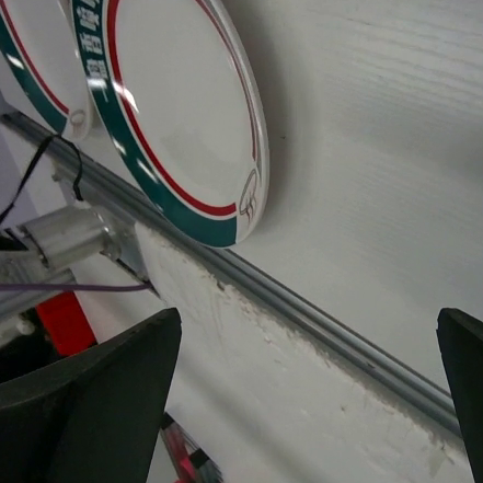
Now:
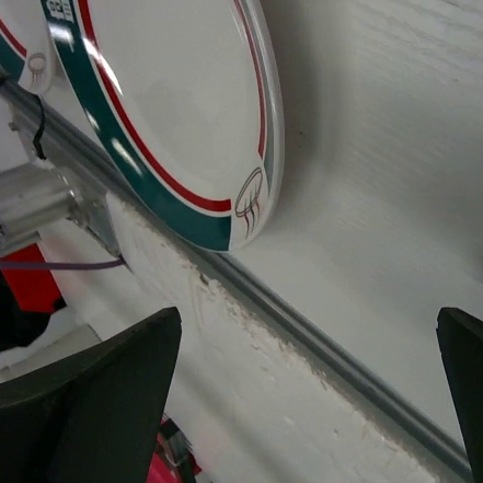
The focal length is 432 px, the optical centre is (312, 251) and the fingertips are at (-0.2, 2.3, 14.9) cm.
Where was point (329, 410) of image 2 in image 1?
[334, 388]
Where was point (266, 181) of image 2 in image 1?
[259, 177]
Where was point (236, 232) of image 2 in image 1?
[240, 227]
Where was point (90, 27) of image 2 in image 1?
[118, 74]
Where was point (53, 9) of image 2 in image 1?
[92, 70]
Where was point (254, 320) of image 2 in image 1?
[265, 314]
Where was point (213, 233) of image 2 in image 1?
[222, 234]
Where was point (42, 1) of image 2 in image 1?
[83, 64]
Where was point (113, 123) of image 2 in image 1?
[135, 147]
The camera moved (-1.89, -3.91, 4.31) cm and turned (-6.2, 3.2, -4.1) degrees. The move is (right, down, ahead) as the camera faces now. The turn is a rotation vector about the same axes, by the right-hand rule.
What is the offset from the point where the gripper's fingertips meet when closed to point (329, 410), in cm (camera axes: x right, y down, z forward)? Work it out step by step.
Match in image 1: (334, 388)
Lens distortion: small
Corrected for the turn = (334, 388) rotated by (6.2, -3.2, 4.1) degrees = (302, 338)
Shift in y = 338 - 410 = -72 px
Pixels from centre = 338 - 251 = 87 px
Depth = (focal length * move down - pixels from centre * move ahead) / shift = (432 * (-3.91) - 87 * 4.31) / (-72) = (-1689.12 - 374.97) / (-72) = -2064.09 / (-72) = 28.7 cm
Right of the camera = (x - centre x) * depth / focal length = (329 - 312) * 28.7 / 432 = 1.1 cm
Down from the camera = (y - centre y) * depth / focal length = (410 - 251) * 28.7 / 432 = 10.6 cm
Offset = (right, down, depth) - fingertips = (1.1, 10.6, 28.7) - (-0.2, 2.3, 14.9) = (1.3, 8.3, 13.8) cm
Is that point where the fingertips would close? no
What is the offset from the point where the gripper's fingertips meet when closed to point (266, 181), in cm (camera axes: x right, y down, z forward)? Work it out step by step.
Match in image 1: (259, 177)
Lens distortion: small
Corrected for the turn = (259, 177) rotated by (6.2, -3.2, 4.1) degrees = (240, 122)
Shift in y = 122 - 181 = -59 px
Pixels from centre = 122 - 251 = -129 px
Depth = (focal length * move down - pixels from centre * move ahead) / shift = (432 * (-3.91) - (-129) * 4.31) / (-59) = (-1689.12 - (-555.99)) / (-59) = -1133.13 / (-59) = 19.2 cm
Right of the camera = (x - centre x) * depth / focal length = (266 - 312) * 19.2 / 432 = -2.0 cm
Down from the camera = (y - centre y) * depth / focal length = (181 - 251) * 19.2 / 432 = -3.1 cm
Offset = (right, down, depth) - fingertips = (-2.0, -3.1, 19.2) - (-0.2, 2.3, 14.9) = (-1.8, -5.4, 4.3) cm
Is that point where the fingertips would close? no
